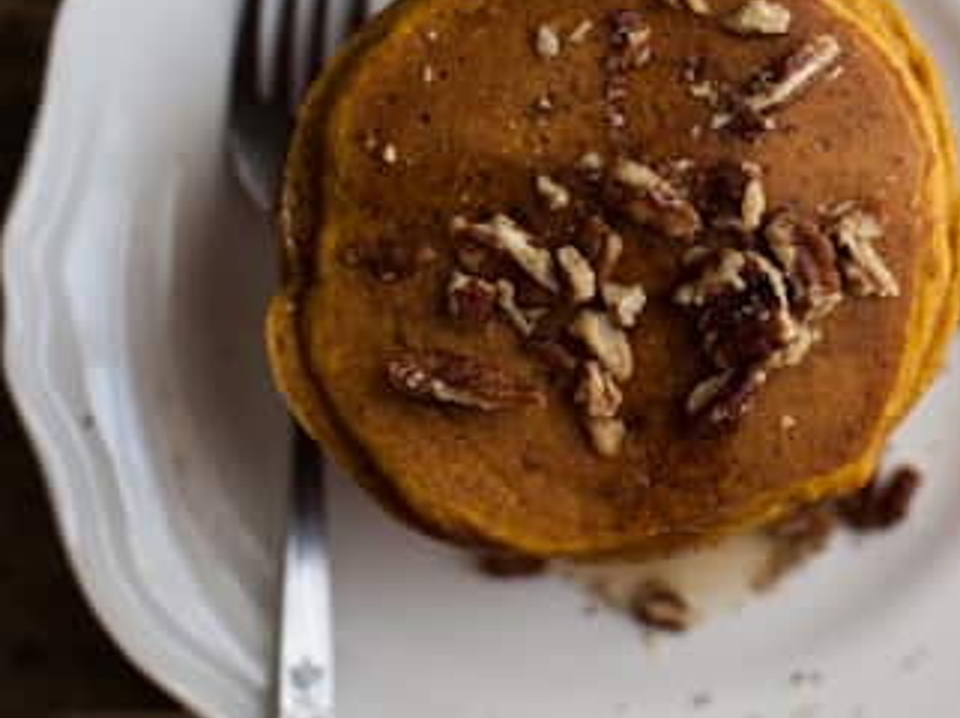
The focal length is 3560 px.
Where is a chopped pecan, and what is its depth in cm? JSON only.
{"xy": [459, 381], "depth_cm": 58.7}
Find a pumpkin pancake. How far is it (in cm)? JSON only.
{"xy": [617, 240], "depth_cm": 58.8}
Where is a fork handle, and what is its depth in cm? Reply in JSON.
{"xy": [306, 656], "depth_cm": 63.1}
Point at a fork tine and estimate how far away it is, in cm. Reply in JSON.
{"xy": [249, 28], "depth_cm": 64.4}
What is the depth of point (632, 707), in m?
0.640
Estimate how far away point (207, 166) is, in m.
0.646
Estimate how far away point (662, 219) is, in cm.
58.6
